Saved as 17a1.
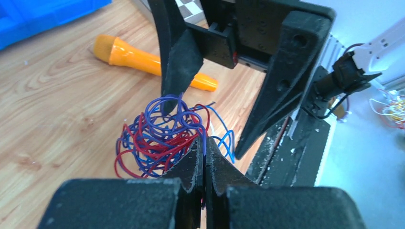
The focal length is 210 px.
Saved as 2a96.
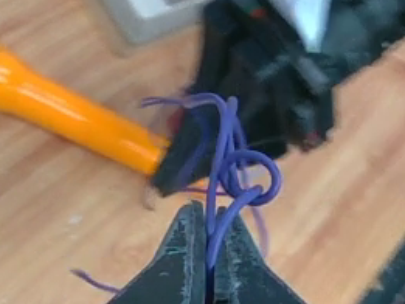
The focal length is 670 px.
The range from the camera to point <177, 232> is 4.8 inches.
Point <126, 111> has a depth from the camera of 22.1 inches.
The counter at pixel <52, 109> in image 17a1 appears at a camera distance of 12.3 inches.
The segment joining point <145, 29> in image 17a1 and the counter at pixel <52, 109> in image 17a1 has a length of 9.4 inches.
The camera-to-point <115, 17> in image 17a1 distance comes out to 16.4 inches.
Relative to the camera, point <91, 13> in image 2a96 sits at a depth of 23.0 inches.
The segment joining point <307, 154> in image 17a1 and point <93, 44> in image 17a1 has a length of 20.1 inches.
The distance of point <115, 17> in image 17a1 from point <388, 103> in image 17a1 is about 34.7 inches.
